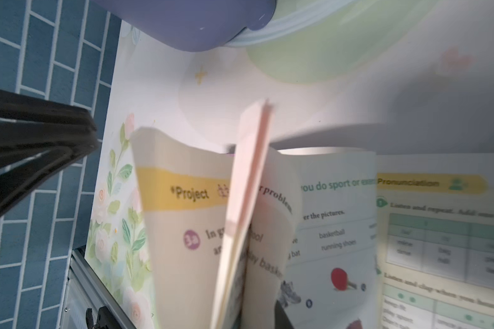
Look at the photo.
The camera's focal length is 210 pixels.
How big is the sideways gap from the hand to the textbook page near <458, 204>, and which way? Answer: That's 13.3 cm to the right.
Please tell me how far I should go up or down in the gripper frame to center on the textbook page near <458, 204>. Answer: Moving 2.1 cm up aligns it.
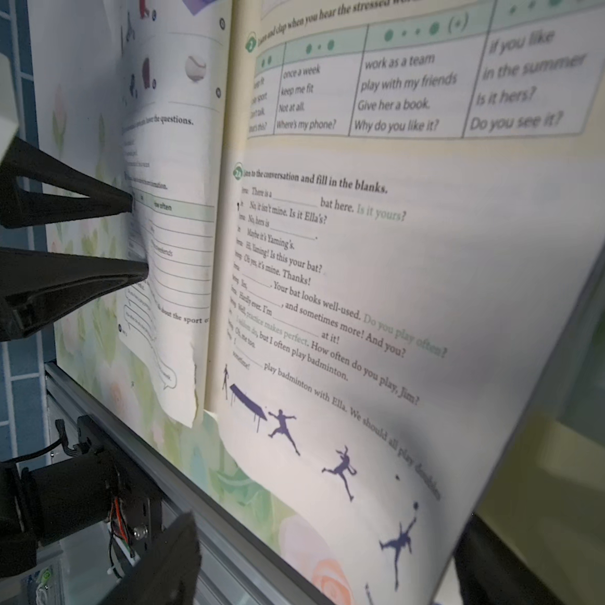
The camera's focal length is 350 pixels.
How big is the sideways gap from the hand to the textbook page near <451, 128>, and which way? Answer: That's 3.8 cm to the right.
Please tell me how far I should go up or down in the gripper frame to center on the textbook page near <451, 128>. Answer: Moving 8.9 cm up aligns it.
